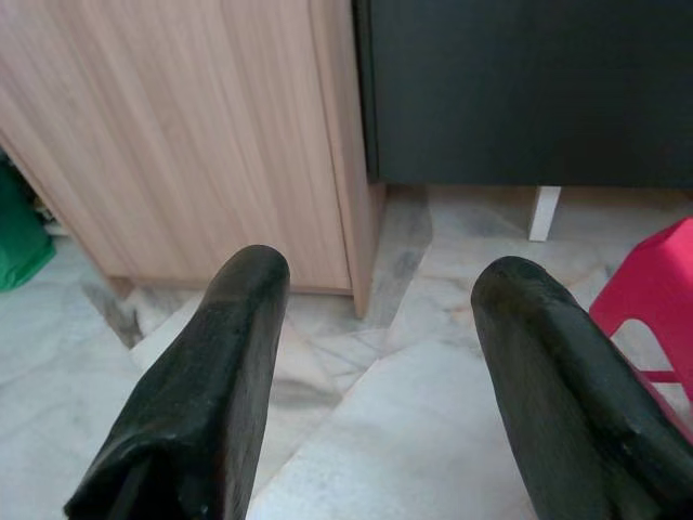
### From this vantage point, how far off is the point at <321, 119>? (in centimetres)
around 59 cm

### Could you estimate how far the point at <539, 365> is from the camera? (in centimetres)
around 7 cm

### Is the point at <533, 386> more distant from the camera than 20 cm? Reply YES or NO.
NO

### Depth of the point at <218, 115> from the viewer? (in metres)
around 0.61 m

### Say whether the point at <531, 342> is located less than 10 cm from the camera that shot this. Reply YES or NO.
YES

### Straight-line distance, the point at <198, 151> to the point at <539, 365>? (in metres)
around 0.67 m

